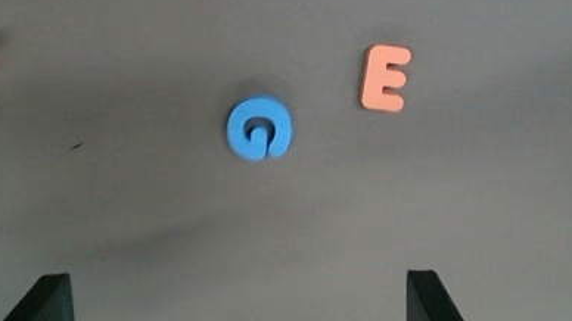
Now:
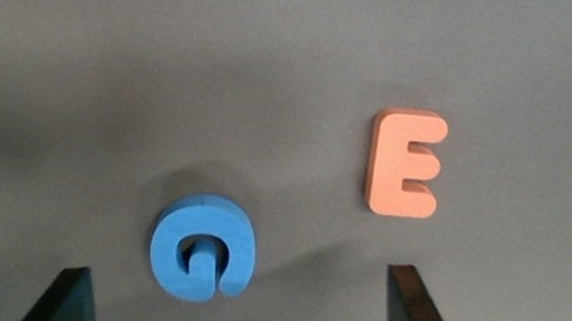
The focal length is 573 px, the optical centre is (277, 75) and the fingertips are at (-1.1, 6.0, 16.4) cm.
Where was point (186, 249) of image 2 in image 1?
[249, 127]
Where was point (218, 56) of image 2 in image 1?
[272, 8]
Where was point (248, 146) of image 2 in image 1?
[288, 65]
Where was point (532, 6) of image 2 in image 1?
out of view
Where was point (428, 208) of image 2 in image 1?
[398, 105]
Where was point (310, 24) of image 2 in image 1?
out of view
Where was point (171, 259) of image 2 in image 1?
[240, 133]
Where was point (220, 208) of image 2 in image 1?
[271, 101]
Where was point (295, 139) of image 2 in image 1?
[317, 61]
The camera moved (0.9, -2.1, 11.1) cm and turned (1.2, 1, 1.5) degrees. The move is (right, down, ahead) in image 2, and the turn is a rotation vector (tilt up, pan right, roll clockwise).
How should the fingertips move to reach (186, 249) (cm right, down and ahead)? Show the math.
Match in image 1: (249, 127)
Lens distortion: small
Without the rotation = (249, 127) rotated by (-1.2, -1, -1.5) degrees = (240, 140)
Parallax in y = 140 - 249 = -109 px
Pixels from centre = 140 - 75 = 65 px
Depth = (focal length * move down - pixels from centre * move ahead) / parallax = (573 * (-2.1) - 65 * 11.1) / (-109) = (-1203.3 - 721.5) / (-109) = -1924.8 / (-109) = 17.7 cm
Right of the camera = (x - centre x) * depth / focal length = (186 - 277) * 17.7 / 573 = -2.8 cm
Down from the camera = (y - centre y) * depth / focal length = (249 - 75) * 17.7 / 573 = 5.4 cm
Offset = (right, down, depth) - fingertips = (-2.8, 5.4, 17.7) - (-1.1, 6.0, 16.4) = (-1.7, -0.6, 1.3) cm
Between the fingers? maybe
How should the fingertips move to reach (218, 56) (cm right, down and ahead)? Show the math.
Match in image 1: (272, 8)
Lens distortion: small
Without the rotation = (272, 8) rotated by (-1.2, -1, -1.5) degrees = (260, 20)
Parallax in x = 260 - 218 = 42 px
Pixels from centre = 260 - 277 = -17 px
Depth = (focal length * move right - pixels from centre * move ahead) / parallax = (573 * 0.9 - (-17) * 11.1) / 42 = (515.7 - (-188.7)) / 42 = 704.4 / 42 = 16.8 cm
Right of the camera = (x - centre x) * depth / focal length = (218 - 277) * 16.8 / 573 = -1.7 cm
Down from the camera = (y - centre y) * depth / focal length = (56 - 75) * 16.8 / 573 = -0.6 cm
Offset = (right, down, depth) - fingertips = (-1.7, -0.6, 16.8) - (-1.1, 6.0, 16.4) = (-0.6, -6.6, 0.4) cm
Between the fingers? no
